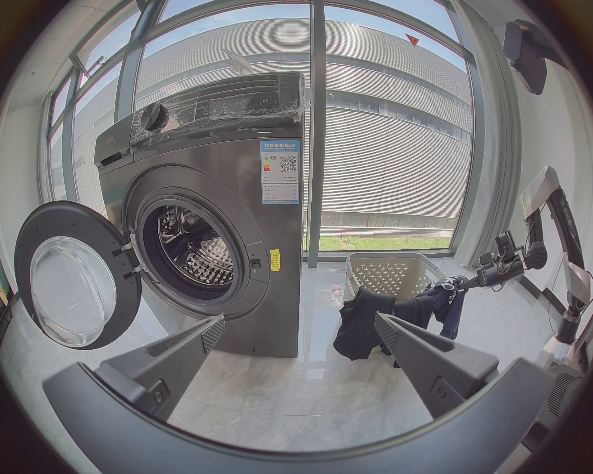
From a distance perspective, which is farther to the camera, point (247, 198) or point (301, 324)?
point (301, 324)

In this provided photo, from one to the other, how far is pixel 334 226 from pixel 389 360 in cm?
89.4

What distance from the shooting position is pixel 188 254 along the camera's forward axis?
636 millimetres

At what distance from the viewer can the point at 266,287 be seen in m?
0.374

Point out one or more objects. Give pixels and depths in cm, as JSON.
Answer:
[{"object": "perforated drum", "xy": [198, 247], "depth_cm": 67.8}]

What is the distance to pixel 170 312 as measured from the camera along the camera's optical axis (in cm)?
45.1

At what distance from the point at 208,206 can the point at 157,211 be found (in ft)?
0.606

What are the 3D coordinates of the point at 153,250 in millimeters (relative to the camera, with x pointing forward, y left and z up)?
(385, 433, -40)

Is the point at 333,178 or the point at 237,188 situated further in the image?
the point at 333,178

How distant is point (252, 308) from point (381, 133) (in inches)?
47.83

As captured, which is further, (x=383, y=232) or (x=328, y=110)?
(x=383, y=232)

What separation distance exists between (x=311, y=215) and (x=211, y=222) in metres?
0.718

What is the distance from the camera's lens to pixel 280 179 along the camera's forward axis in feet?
0.878

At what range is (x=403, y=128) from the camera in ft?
2.775

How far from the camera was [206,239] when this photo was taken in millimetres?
662

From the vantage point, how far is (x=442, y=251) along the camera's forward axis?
3.986 ft

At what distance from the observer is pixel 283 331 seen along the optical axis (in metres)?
0.447

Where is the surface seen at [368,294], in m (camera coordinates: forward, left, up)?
(0.405, -0.198, -0.160)
